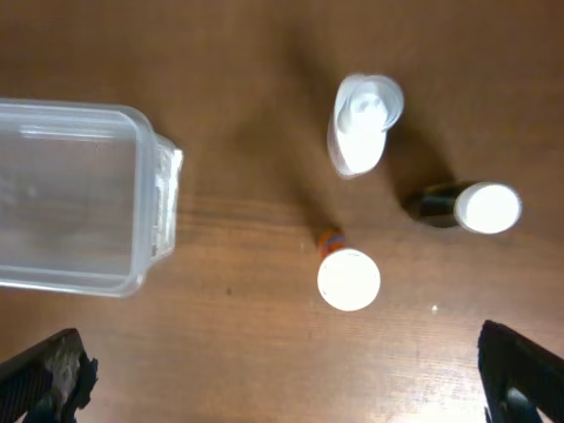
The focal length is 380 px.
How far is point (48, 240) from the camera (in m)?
0.38
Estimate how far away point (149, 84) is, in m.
0.36
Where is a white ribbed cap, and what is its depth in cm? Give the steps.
Pixel: (488, 203)
Opposite edges: (488, 182), (488, 233)
Size in pixels = 233 − 182 = 51 px
True size ≈ 3.0 cm
Distance = focal length × true size ÷ size in pixels = 380 × 3.0 ÷ 51 = 22.4 cm
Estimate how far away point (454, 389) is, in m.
0.34
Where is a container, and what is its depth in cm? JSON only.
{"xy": [37, 181], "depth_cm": 37.5}
